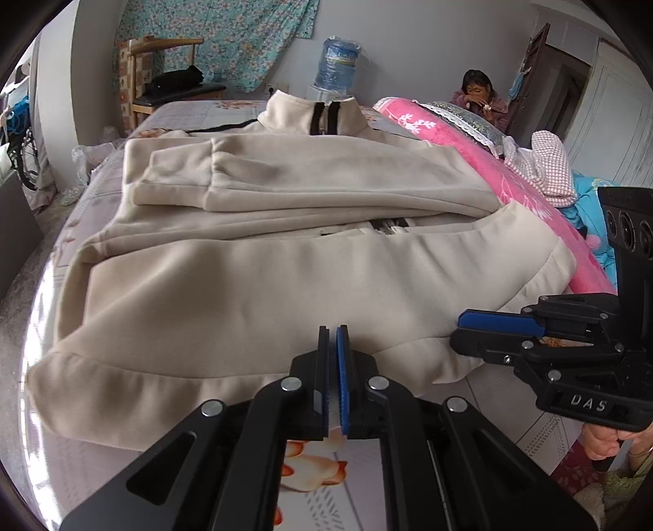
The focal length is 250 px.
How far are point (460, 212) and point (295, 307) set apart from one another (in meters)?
0.210

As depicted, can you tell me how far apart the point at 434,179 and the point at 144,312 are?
325mm

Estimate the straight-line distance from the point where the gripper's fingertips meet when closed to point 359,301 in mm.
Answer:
30

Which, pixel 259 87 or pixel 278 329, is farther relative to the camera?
pixel 259 87

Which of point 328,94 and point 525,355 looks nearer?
point 525,355

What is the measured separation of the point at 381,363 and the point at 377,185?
7.25 inches

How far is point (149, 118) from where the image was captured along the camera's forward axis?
1.116 ft

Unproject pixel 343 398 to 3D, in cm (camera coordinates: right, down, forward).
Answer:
(0.5, 4.0, 7.6)

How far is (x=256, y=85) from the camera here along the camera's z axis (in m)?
1.269

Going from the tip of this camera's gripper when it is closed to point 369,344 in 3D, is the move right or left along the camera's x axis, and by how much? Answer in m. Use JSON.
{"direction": "right", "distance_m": 0.023}

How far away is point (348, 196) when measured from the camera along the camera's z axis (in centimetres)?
19.5

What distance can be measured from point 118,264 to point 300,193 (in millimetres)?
140

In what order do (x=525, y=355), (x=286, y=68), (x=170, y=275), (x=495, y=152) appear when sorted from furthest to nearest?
(x=286, y=68) → (x=495, y=152) → (x=170, y=275) → (x=525, y=355)

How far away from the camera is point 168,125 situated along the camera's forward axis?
30.9 cm

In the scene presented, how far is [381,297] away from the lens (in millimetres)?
146

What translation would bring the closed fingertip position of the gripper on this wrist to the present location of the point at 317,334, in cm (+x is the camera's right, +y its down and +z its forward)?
(-0.4, -0.4, -0.3)

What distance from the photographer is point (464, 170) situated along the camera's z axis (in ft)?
1.092

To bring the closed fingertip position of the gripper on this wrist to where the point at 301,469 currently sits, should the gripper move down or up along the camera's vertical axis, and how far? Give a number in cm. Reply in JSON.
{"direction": "down", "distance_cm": 5.8}

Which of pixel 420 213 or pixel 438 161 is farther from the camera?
pixel 438 161

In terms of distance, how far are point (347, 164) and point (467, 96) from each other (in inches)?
68.96

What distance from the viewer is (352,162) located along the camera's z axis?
0.853ft

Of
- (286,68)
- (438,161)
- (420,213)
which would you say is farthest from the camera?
(286,68)

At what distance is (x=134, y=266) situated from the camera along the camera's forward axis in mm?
121

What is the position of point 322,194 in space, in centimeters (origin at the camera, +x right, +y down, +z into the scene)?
(-0.3, -6.3, 18.9)

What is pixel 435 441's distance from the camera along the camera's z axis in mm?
62

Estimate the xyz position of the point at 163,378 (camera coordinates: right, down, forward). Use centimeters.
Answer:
(-7.9, 5.0, 9.6)

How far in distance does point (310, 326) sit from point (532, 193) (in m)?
0.573
